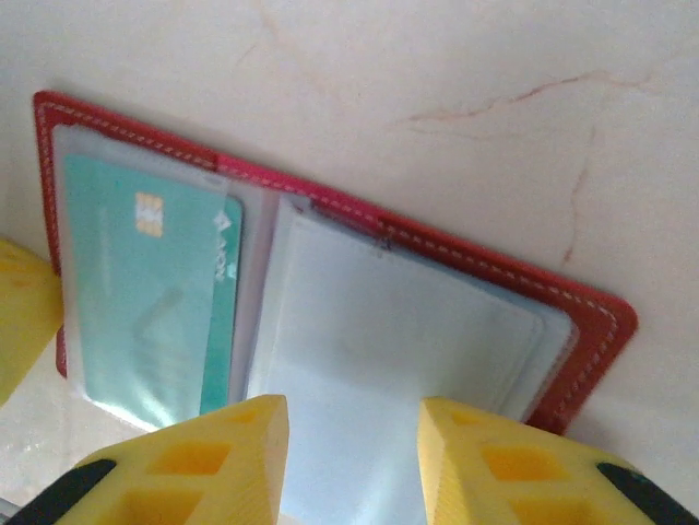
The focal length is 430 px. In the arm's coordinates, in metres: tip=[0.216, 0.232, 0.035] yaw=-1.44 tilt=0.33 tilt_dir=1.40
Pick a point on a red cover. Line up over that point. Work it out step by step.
Red cover: pixel (605, 322)
Spot straight below the gripper: (372, 375)
Gap right in the picture: about 0.050 m
Gap up in the picture: about 0.020 m
Picture right, in the arm's axes = (cos(yaw), sin(yaw)) = (cos(-1.44), sin(-1.44)) = (0.130, -0.991)
Picture up, in the arm's axes = (-sin(yaw), cos(yaw)) = (0.991, 0.130)
Move = gap right * picture right + gap up * picture up = 0.050 * (0.130, -0.991) + 0.020 * (0.991, 0.130) = (0.026, -0.047) m
New position = tip + move = (0.216, 0.232) + (0.026, -0.047) = (0.242, 0.185) m
Length of the move = sqrt(0.026^2 + (-0.047)^2) = 0.054 m
Lined up to begin with (within 0.02 m)? 0.054 >= 0.02, so no
